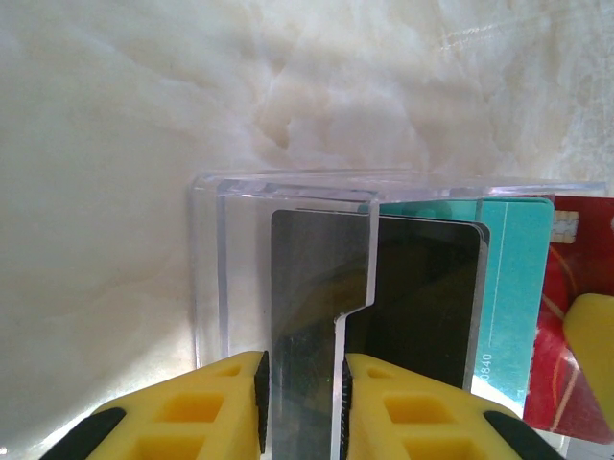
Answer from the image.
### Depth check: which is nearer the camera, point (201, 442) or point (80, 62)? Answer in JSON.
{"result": "point (201, 442)"}

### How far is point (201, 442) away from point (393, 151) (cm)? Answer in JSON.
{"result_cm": 12.4}

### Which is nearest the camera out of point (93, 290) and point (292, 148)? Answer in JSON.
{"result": "point (93, 290)"}

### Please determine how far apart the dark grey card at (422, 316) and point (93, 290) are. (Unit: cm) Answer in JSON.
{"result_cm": 7.8}

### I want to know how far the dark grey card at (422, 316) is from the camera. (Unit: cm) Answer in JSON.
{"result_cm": 9.3}

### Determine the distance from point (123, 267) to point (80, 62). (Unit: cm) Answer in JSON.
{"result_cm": 4.5}

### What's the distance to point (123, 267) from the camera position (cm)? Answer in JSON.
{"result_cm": 9.0}

